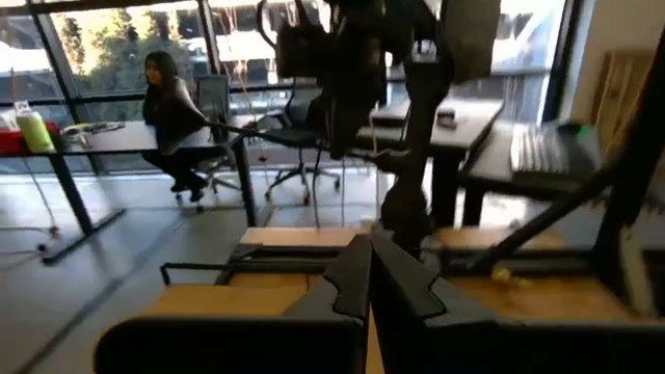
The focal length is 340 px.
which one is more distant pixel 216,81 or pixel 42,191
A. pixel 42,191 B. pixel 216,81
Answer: A. pixel 42,191
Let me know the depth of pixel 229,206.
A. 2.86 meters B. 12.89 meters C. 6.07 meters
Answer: A. 2.86 meters
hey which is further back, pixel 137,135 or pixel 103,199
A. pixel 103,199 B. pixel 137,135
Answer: A. pixel 103,199
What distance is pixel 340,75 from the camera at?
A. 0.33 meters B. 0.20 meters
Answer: A. 0.33 meters
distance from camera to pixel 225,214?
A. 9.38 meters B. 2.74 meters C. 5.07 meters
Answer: B. 2.74 meters
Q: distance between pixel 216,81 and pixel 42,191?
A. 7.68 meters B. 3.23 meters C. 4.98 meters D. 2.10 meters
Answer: D. 2.10 meters
